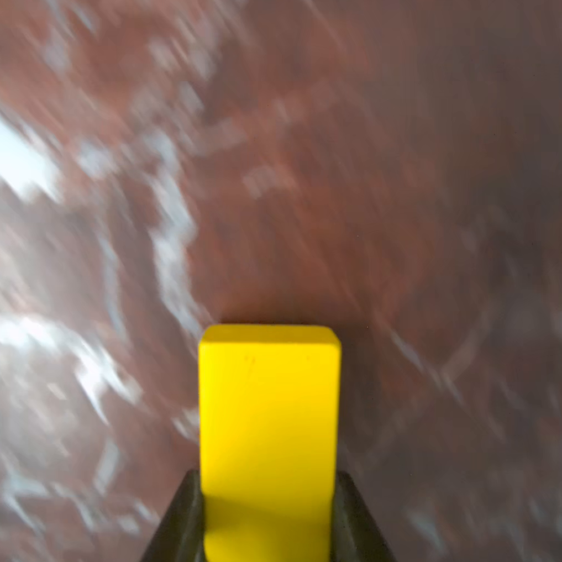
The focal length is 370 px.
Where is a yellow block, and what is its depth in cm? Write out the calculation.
Pixel: (266, 369)
Edges: (200, 463), (335, 463)
Span in pixels = 335 − 200 = 135 px
Real span ≈ 2.8 cm
Distance from the camera = focal length × real span ÷ span in pixels = 370 × 2.8 ÷ 135 = 7.7 cm
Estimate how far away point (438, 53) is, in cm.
8.9
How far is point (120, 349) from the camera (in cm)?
9.5
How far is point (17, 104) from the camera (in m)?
0.086
